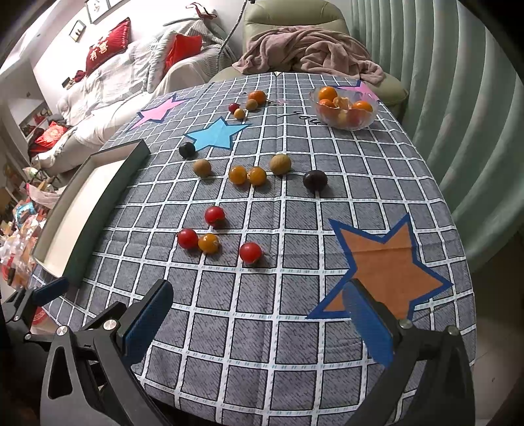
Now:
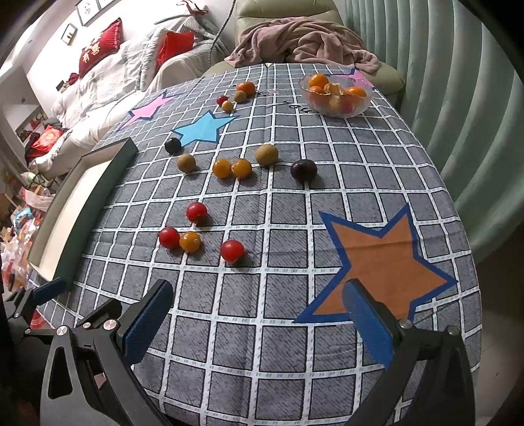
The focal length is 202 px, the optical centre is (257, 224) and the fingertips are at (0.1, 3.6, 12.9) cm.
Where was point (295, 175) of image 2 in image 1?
[307, 184]
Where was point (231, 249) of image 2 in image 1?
[249, 251]
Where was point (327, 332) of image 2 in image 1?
[336, 327]
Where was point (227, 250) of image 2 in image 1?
[246, 252]
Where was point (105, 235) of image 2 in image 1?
[118, 234]
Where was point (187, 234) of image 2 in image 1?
[206, 236]
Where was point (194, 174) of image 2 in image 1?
[209, 179]
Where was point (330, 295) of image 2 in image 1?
[339, 293]
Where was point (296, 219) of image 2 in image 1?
[308, 225]
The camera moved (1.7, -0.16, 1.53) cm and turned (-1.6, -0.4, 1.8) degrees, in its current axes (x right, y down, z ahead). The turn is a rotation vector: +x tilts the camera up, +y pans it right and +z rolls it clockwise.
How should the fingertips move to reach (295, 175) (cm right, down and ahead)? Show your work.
Match in image 1: (307, 184)
Lens distortion: too large to triangulate
Depth: about 20.4 cm
Right of the camera: about 4.0 cm
Down from the camera: about -5.1 cm
From the fingertips = (right, down, depth) - fingertips = (4.0, -5.1, 20.4) - (0.1, 3.6, 12.9) = (3.9, -8.7, 7.5) cm
If I closed now, would that point be between the fingertips? no
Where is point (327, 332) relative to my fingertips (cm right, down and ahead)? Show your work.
Match in image 1: (336, 327)
Lens distortion: large, but it has little effect on this depth
Corrected for the turn = (336, 327) rotated by (1.6, 0.4, -1.8) degrees = (340, 318)
Disparity in y = 318 - 332 = -14 px
Pixels from centre = 318 - 224 = 94 px
Depth = (focal length * move down - pixels from centre * move ahead) / disparity = (202 * (-0.16) - 94 * 1.53) / (-14) = (-32.32 - 143.82) / (-14) = -176.14 / (-14) = 12.6 cm
Right of the camera: about 5.1 cm
Down from the camera: about 7.9 cm
From the fingertips = (right, down, depth) - fingertips = (5.1, 7.9, 12.6) - (0.1, 3.6, 12.9) = (5.0, 4.3, -0.3) cm
If I closed now, would that point be between the fingertips? no
